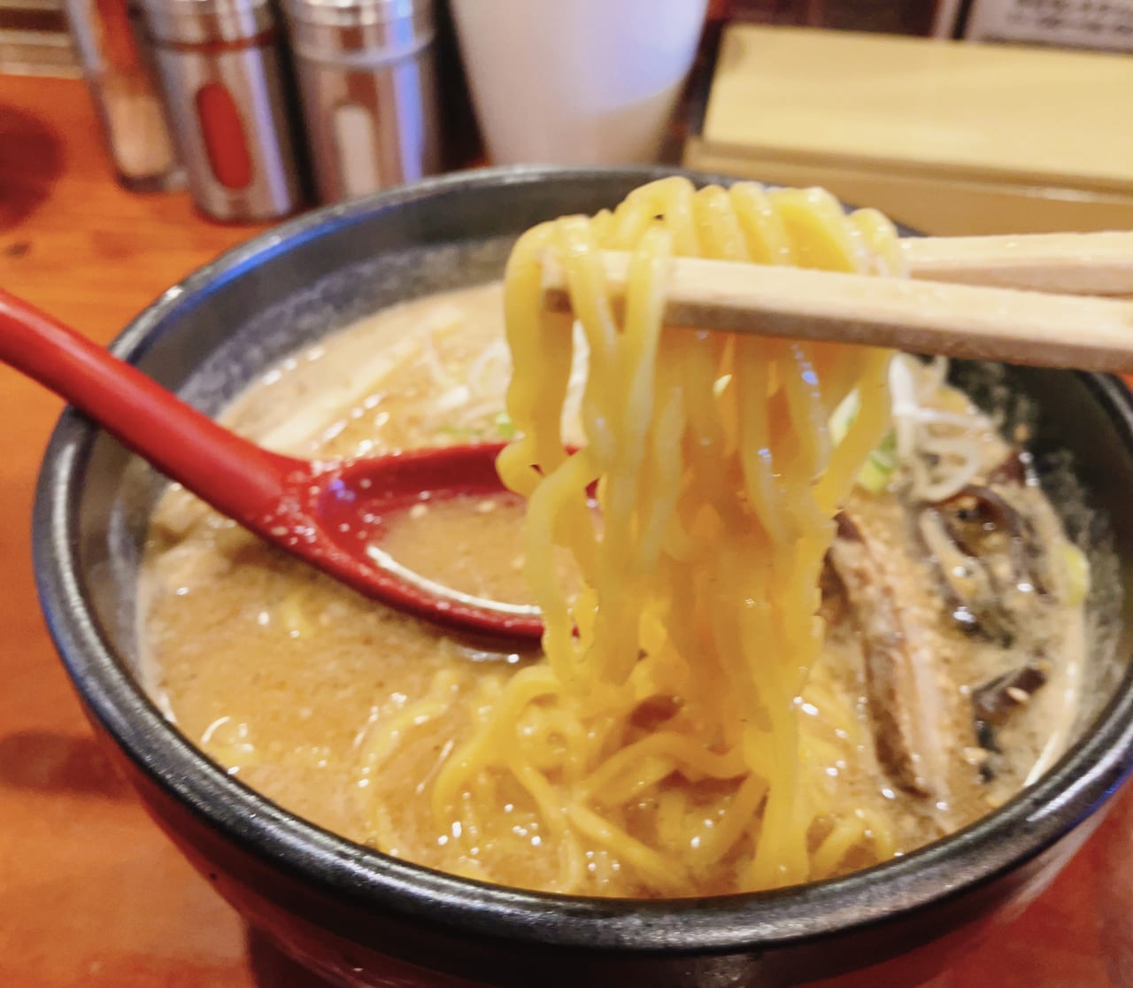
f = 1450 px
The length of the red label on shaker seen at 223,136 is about 0.033 metres.
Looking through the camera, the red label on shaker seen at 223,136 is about 0.435 metres away.
